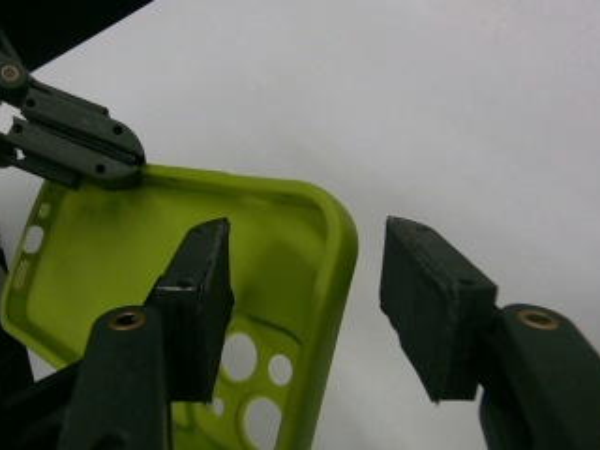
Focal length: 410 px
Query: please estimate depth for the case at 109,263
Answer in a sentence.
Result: The case at 109,263 has a depth from the camera of 146 mm.
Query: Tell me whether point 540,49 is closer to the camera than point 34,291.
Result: no
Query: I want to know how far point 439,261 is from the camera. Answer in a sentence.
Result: Point 439,261 is at a depth of 78 mm.
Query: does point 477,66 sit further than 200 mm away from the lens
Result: yes
